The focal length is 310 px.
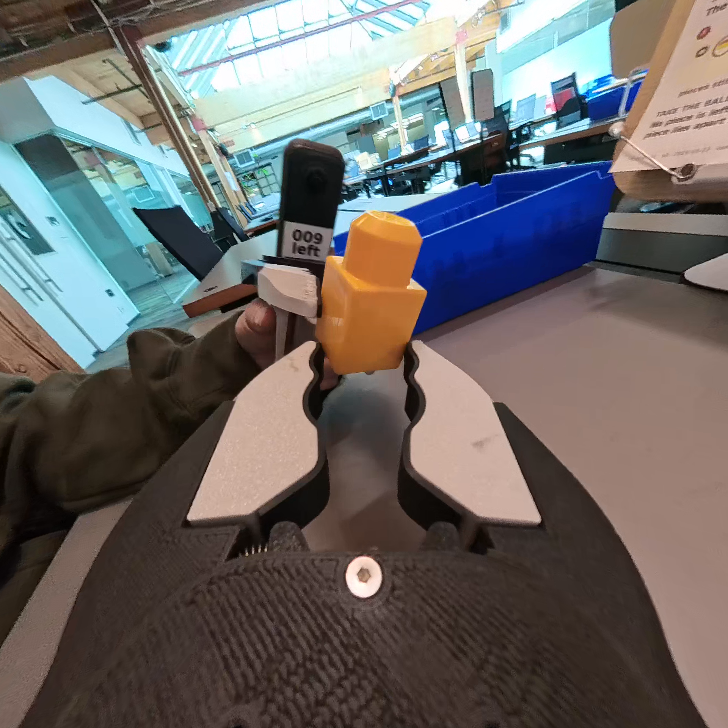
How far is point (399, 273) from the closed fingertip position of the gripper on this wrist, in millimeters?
45

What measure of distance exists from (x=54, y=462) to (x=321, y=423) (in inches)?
8.99

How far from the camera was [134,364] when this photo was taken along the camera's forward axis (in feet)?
0.928

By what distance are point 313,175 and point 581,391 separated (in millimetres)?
245

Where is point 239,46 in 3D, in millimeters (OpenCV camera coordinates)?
(-1971, -5041, 4849)

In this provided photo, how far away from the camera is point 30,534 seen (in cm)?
26.5

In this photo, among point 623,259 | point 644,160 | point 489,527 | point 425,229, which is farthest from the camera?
point 425,229

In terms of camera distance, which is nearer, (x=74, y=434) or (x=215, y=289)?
(x=74, y=434)

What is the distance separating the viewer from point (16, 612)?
212mm

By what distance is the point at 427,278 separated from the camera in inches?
12.33

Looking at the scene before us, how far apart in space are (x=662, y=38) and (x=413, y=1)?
718.5cm

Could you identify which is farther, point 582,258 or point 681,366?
point 582,258

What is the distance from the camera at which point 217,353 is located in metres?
0.272

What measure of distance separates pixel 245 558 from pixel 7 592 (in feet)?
1.043

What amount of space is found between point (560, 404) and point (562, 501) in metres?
0.174

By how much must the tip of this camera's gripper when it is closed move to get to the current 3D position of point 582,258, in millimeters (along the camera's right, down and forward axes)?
(256, -116, 214)

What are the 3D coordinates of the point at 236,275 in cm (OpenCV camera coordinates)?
(-33.1, -22.9, 79.3)

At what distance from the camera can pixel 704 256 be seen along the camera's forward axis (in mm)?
307

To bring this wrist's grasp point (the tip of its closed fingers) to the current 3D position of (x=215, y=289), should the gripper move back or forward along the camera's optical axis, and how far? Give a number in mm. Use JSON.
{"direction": "forward", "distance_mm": 582}

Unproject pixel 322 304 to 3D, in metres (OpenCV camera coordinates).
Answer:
(-0.018, -0.025, 0.129)

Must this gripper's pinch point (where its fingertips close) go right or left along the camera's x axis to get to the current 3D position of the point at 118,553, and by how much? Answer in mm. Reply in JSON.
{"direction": "left", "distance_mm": 45}

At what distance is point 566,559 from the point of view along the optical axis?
0.184ft

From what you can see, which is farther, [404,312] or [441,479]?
[404,312]

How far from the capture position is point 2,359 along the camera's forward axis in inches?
23.40

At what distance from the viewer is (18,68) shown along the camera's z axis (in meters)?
3.420

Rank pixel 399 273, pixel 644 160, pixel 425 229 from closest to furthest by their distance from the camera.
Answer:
1. pixel 399 273
2. pixel 644 160
3. pixel 425 229

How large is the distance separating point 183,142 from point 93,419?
5.358 meters
